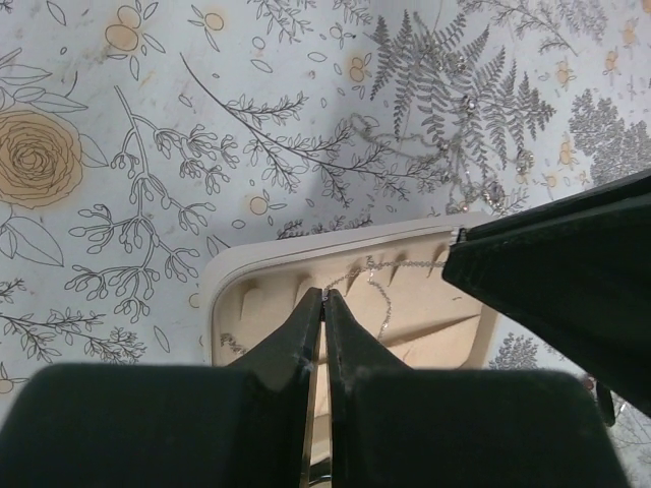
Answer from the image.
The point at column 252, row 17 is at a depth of 194 mm.
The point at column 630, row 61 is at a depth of 327 mm.
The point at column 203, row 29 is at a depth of 184 mm.
